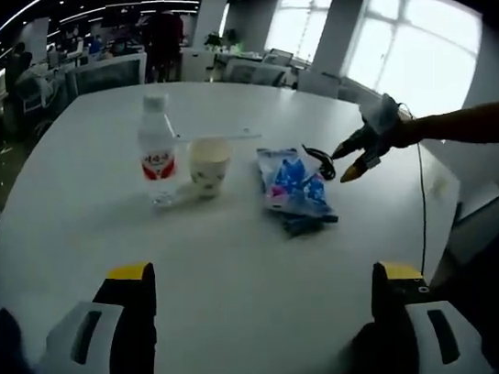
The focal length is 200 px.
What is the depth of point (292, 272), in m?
0.256
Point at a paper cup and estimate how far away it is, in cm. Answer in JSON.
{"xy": [209, 152], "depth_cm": 30.2}
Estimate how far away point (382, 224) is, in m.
0.362
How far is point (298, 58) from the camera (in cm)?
334.4
